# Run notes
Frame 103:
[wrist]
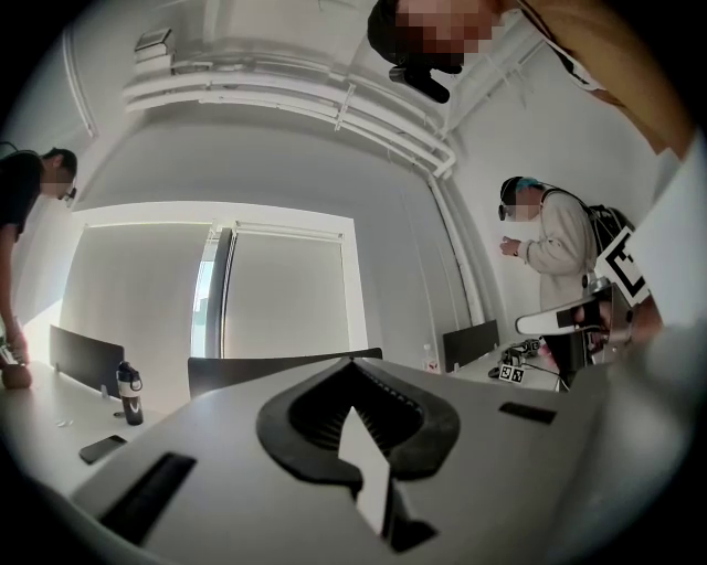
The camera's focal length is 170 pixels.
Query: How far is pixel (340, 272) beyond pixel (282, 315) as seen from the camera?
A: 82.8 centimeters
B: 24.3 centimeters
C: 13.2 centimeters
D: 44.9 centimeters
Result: B
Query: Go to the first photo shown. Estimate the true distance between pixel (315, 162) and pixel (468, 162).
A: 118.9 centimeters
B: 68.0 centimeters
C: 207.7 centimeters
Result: C
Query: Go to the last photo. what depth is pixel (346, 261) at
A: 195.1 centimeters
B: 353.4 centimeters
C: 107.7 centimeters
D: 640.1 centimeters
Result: C
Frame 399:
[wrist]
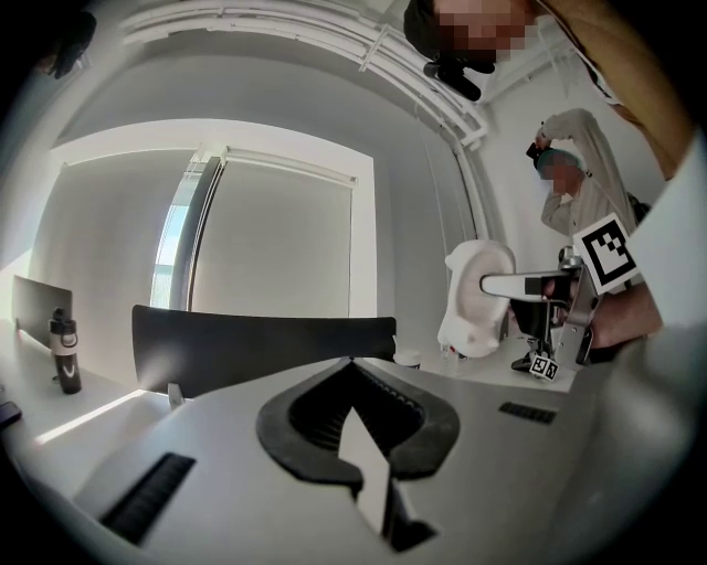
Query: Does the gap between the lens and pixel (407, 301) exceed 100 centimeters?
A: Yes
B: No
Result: B
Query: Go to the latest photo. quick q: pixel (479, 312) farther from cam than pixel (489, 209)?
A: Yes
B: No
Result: B
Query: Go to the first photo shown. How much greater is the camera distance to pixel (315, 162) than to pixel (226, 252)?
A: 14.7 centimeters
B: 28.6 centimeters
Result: B
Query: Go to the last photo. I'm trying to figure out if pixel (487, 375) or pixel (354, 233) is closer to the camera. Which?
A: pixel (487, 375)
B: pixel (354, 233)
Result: A
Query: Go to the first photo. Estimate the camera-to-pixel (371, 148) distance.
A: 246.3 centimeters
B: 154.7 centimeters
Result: B
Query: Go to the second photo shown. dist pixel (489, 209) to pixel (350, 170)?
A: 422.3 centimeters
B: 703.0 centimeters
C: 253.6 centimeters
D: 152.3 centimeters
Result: D
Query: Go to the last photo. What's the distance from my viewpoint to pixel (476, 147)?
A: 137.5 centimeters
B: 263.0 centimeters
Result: A
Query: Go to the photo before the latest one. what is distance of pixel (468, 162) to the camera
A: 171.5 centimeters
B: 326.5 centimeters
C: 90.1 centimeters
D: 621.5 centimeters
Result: A
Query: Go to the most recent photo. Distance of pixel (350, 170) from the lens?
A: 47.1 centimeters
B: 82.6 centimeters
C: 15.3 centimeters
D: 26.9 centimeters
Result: B
